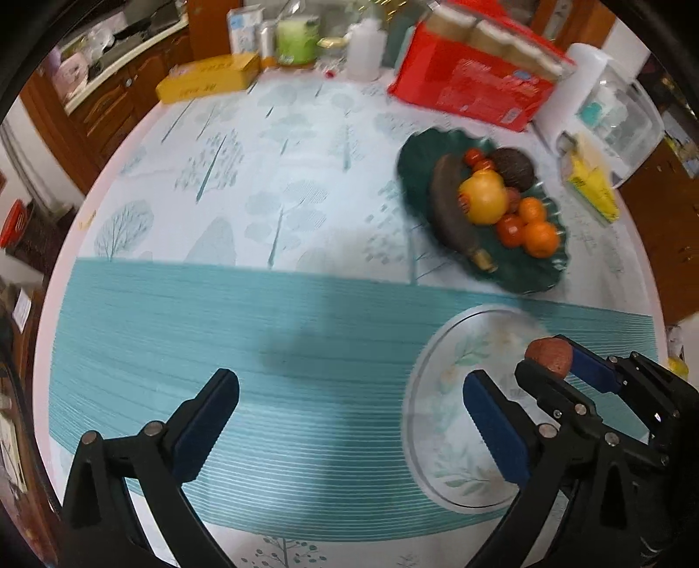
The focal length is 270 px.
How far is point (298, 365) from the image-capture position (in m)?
0.200

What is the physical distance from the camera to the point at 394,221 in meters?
0.256

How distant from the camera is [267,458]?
17.2 centimetres

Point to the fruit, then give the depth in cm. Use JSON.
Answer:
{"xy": [548, 356], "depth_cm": 11.5}

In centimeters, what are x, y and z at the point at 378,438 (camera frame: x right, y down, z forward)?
(2.4, 11.0, 18.7)

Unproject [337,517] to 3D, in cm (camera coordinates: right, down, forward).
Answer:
(-0.8, 17.4, 15.9)

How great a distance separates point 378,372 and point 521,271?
18.8 centimetres

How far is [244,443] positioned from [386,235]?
220 millimetres

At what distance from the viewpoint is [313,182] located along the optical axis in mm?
264

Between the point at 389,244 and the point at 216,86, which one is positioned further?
the point at 216,86

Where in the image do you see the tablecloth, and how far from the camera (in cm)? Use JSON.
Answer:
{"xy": [262, 328], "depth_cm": 20.7}

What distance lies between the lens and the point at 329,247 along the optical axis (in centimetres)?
23.8

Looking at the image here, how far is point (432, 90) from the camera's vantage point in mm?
310

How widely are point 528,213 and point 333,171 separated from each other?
22.8 centimetres

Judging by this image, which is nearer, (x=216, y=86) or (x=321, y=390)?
(x=321, y=390)

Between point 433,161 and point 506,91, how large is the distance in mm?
232

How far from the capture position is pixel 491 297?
240mm

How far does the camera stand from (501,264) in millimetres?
244

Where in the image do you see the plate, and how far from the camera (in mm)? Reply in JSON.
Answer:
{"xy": [441, 358], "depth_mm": 213}

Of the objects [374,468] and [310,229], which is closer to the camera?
[374,468]
